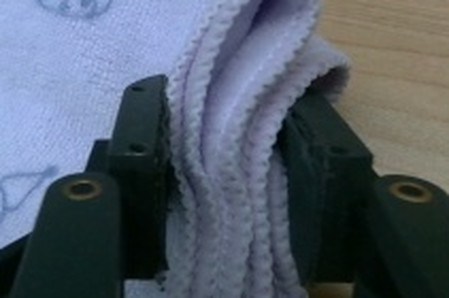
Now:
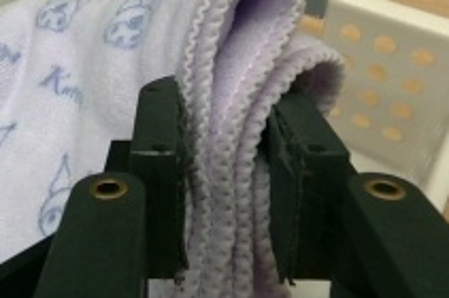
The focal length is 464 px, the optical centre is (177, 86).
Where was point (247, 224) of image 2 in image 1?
moved
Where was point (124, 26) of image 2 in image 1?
moved
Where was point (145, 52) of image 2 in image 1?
moved
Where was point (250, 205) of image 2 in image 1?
moved
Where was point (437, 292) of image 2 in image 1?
on the gripper
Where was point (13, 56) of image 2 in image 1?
moved
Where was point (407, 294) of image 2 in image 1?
on the gripper
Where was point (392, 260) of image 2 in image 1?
on the gripper
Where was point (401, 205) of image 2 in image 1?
on the gripper
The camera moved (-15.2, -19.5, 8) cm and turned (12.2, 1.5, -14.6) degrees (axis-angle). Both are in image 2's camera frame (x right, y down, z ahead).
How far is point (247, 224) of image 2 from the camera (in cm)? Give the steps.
In image 1: it moved, so can't triangulate
Estimated depth ≈ 8.9 cm
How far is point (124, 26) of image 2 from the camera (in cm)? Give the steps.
In image 1: it moved, so can't triangulate
Estimated depth ≈ 14.3 cm
